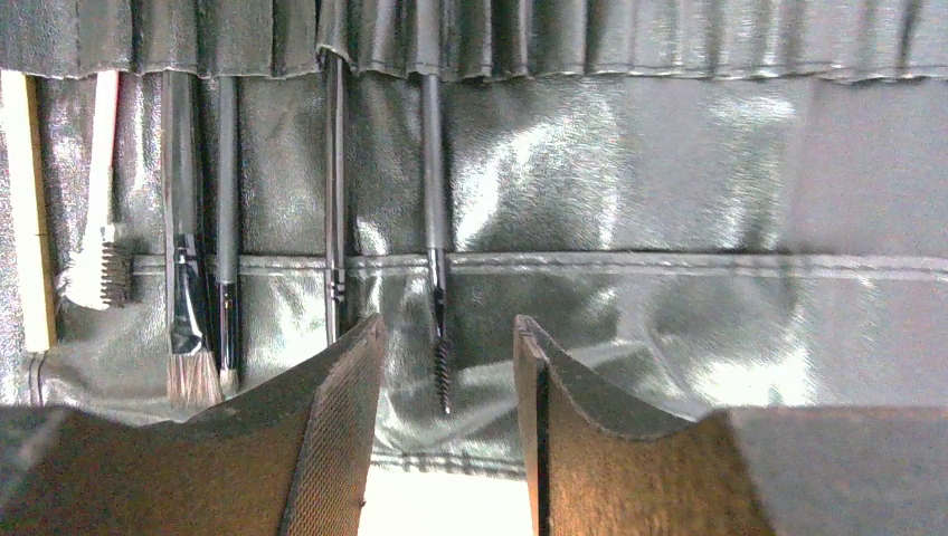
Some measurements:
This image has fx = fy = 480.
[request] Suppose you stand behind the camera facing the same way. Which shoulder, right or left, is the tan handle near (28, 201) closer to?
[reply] left
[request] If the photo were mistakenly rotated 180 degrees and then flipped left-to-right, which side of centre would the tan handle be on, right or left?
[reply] left
